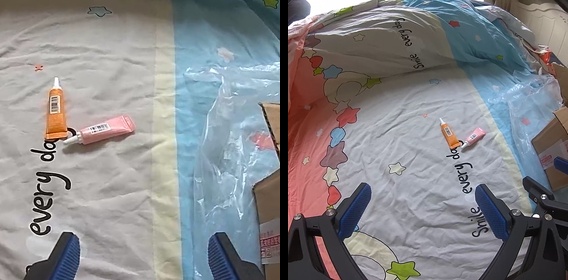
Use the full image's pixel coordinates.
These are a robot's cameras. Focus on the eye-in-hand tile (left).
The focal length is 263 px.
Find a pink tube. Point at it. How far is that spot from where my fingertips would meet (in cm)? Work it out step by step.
Where the fingertips would meet: pixel (145, 242), depth ≈ 12.9 cm
Pink tube: pixel (102, 131), depth ≈ 26.2 cm
Forward = object depth − fingertip depth = 26.2 − 12.9 = 13.3 cm
Right of the fingertips ≈ -4.3 cm
Down from the fingertips ≈ -7.6 cm
Total distance = √(forward² + right² + down²) = √(13.3² + (-4.3)² + (-7.6)²) = 15.9 cm
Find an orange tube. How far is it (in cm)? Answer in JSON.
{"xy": [55, 112], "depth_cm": 26.2}
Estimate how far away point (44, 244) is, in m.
0.222
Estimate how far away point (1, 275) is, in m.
0.204
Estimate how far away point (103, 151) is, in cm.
26.4
